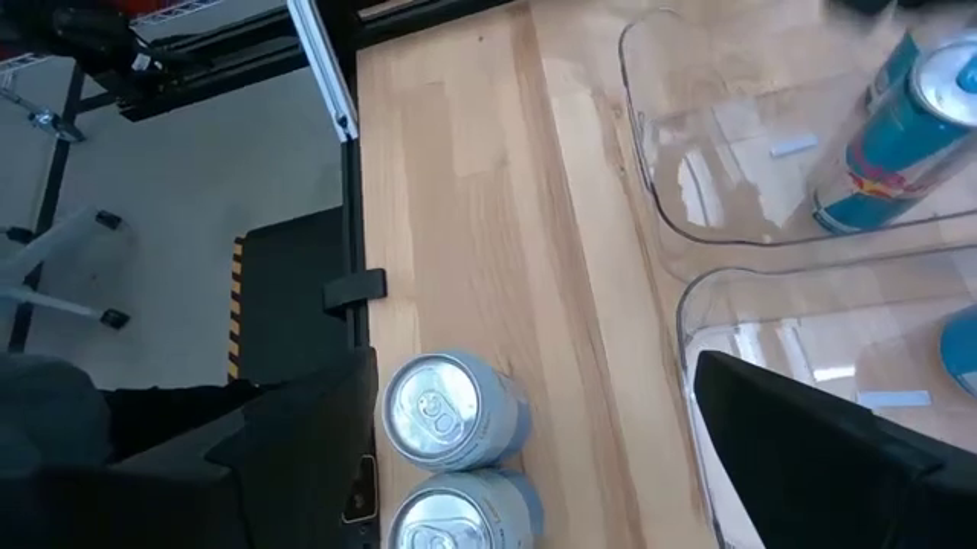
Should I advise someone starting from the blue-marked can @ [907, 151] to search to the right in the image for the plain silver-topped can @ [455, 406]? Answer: no
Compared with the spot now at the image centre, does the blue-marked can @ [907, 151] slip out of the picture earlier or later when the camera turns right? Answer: later
